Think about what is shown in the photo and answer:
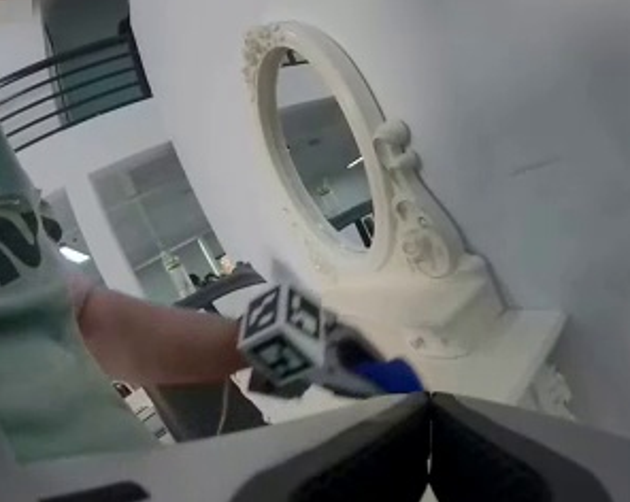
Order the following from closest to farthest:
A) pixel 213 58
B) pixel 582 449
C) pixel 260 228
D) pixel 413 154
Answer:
pixel 582 449, pixel 413 154, pixel 213 58, pixel 260 228

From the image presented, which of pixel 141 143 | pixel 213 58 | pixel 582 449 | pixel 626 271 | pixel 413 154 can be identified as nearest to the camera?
pixel 582 449

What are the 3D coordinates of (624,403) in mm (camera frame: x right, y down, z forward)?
(540, 305, 383)

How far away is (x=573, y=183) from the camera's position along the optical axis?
0.33m

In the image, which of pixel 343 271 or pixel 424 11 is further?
pixel 343 271

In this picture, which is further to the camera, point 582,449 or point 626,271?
point 626,271

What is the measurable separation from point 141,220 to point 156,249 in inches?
16.31

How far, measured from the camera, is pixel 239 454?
7.8 cm

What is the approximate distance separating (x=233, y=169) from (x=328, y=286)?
825mm

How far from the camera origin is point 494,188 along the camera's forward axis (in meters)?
0.45

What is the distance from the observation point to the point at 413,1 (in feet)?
1.37

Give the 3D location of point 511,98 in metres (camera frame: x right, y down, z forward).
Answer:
(0.258, -0.216, 0.360)

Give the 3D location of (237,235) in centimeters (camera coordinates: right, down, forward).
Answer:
(-49.9, -9.9, 216.4)

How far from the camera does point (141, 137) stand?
2.90 m

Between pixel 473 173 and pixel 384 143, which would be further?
pixel 384 143

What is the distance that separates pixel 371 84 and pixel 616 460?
0.66m

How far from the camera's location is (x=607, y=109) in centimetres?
25.4

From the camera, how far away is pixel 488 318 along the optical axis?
1.715ft

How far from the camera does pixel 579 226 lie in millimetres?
350

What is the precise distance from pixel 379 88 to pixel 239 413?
48.24 inches

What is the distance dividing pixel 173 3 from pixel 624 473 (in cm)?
210.3

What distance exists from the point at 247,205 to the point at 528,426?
5.433ft

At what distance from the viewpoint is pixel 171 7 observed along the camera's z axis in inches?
59.69
